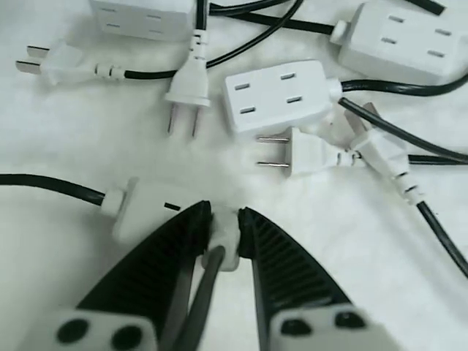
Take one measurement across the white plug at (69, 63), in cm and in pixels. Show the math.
True span ≈ 1.7 cm
Opposite edges: (68, 45), (71, 82)
Span in pixels = √((71 - 68)² + (82 - 45)²) = 37 px
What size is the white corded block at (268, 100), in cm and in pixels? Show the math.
True span ≈ 4.9 cm
Opposite edges: (226, 110), (340, 85)
Span in pixels = √((340 - 226)² + (110 - 85)²) = 117 px
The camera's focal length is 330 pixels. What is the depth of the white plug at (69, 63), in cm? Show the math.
Distance from the camera = focal length × true span / span in pixels = 330 × 1.7 / 37 = 15.2 cm
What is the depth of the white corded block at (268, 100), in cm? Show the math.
Distance from the camera = focal length × true span / span in pixels = 330 × 4.9 / 117 = 13.8 cm
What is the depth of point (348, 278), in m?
0.139
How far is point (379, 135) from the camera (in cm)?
13.7
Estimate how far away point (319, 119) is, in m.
0.142
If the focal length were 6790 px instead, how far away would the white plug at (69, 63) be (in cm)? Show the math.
Distance from the camera = focal length × true span / span in pixels = 6790 × 1.7 / 37 = 312.0 cm
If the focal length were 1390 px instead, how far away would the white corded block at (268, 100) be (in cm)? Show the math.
Distance from the camera = focal length × true span / span in pixels = 1390 × 4.9 / 117 = 58.2 cm
